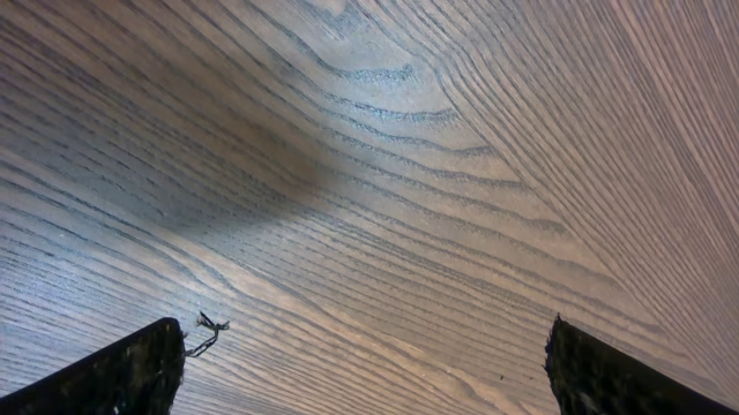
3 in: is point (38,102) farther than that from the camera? yep
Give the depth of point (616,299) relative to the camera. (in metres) About 0.286 m.
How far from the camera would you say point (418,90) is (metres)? About 0.173 m.
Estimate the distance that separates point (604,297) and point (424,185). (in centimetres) approx 19.0 cm
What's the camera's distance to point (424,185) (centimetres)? It's 19.4 cm away.
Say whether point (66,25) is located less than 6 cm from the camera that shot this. nope
